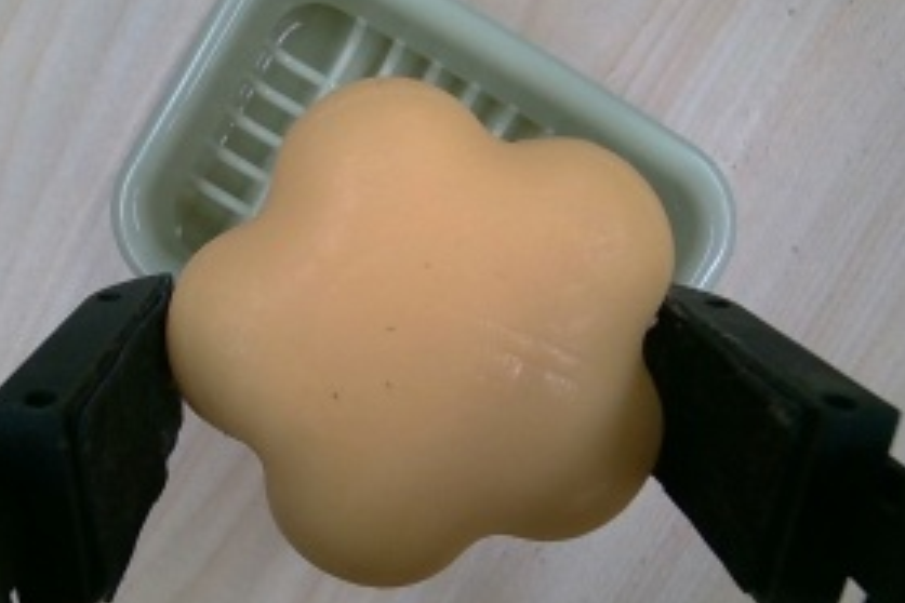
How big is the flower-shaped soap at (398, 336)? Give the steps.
Real size ≈ 5.9 cm
Edges: (193, 262), (660, 430)
Apparent size = √((660 − 193)² + (430 − 262)²) = 496 px
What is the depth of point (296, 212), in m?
0.077
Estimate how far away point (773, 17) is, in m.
0.178
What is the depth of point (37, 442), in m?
0.067
